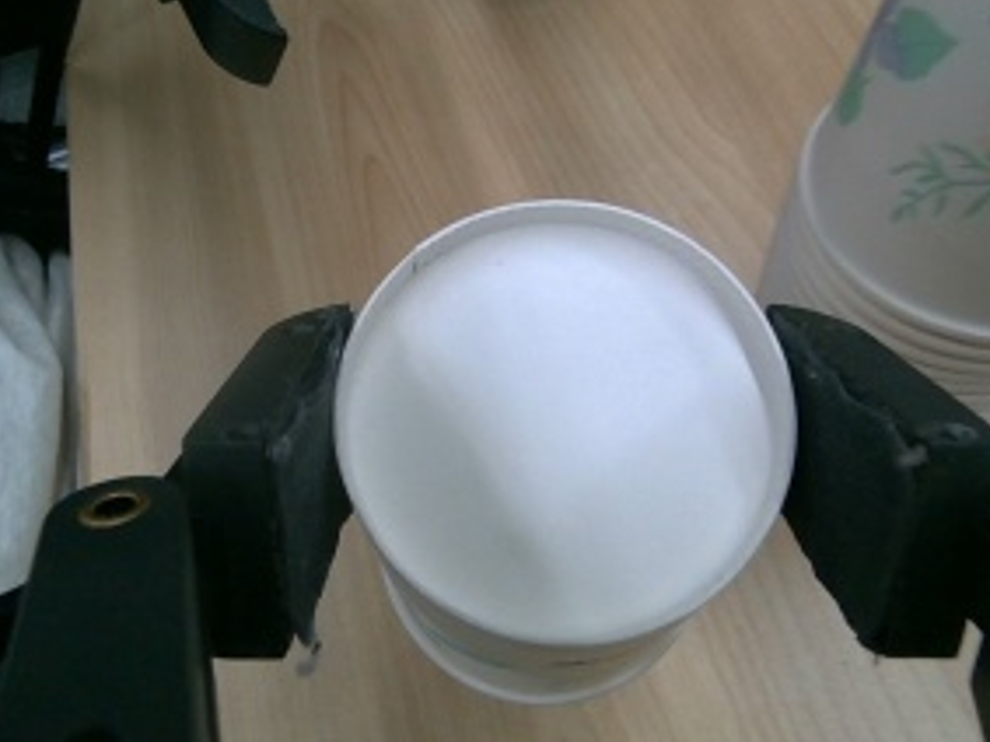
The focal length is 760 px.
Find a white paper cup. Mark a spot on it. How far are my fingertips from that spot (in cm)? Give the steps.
Where the fingertips would meet: pixel (555, 365), depth ≈ 11.2 cm
White paper cup: pixel (564, 432), depth ≈ 8.3 cm
Ahead = object depth − fingertip depth = 8.3 − 11.2 = -2.9 cm
Right of the fingertips ≈ -0.1 cm
Down from the fingertips ≈ 0.6 cm
Straight-line distance = √(ahead² + right² + down²) = √((-2.9)² + (-0.1)² + 0.6²) = 3.0 cm
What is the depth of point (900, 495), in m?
0.070
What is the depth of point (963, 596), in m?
0.072
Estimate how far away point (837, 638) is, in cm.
20.4
